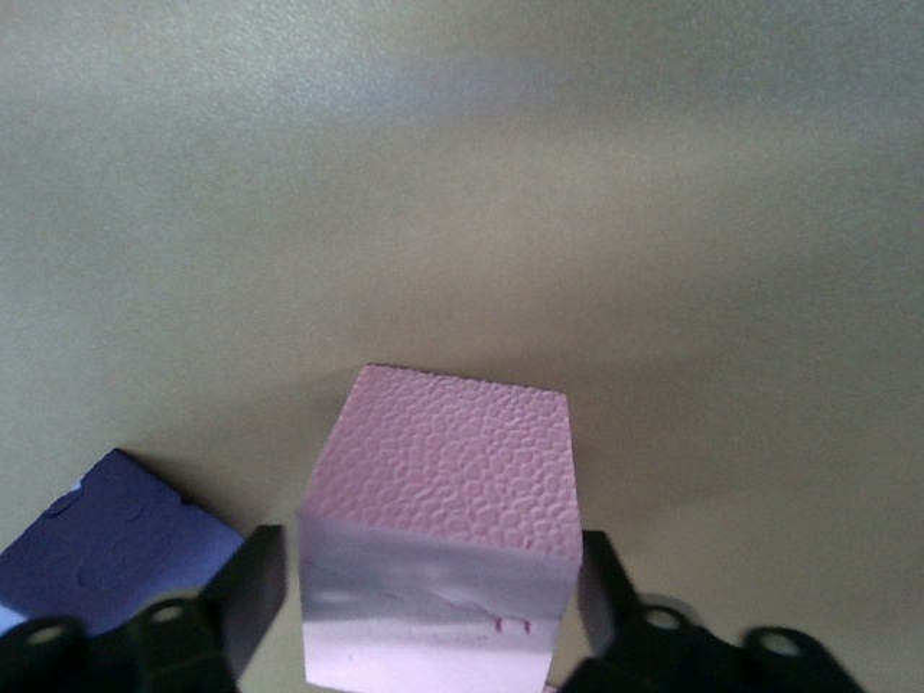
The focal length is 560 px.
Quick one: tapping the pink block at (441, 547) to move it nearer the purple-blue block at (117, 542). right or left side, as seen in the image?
right
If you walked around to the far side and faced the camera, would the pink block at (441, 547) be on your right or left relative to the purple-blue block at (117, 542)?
left
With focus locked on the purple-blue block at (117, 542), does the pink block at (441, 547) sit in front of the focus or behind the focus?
in front of the focus
